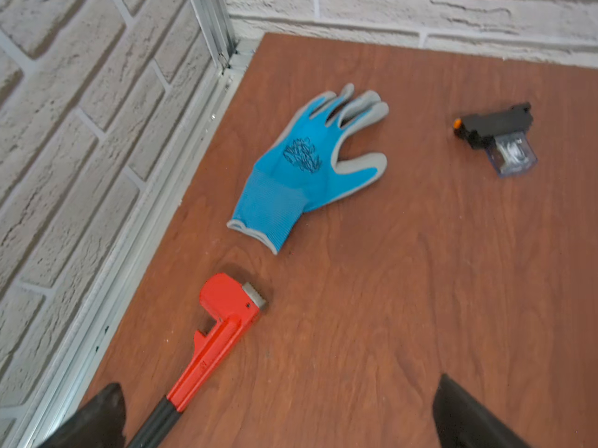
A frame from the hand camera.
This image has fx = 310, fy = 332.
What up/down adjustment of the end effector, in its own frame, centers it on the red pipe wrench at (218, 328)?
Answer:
Shift 12.8 centimetres down.
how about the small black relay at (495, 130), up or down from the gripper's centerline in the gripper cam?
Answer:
Looks like up.
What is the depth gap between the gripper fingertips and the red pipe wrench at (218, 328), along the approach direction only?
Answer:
Still 14.7 centimetres.
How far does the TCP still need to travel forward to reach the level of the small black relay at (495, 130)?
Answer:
Around 26.7 centimetres forward.
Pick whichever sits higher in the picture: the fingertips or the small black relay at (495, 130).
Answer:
The small black relay at (495, 130) is higher in the picture.
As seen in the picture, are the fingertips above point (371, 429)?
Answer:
Yes.
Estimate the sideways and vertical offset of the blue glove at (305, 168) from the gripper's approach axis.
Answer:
It's 2.6 centimetres right and 3.0 centimetres down.
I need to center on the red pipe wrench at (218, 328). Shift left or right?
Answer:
From what I can see, left.
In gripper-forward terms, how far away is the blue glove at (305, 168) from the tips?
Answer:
Roughly 27.3 centimetres.
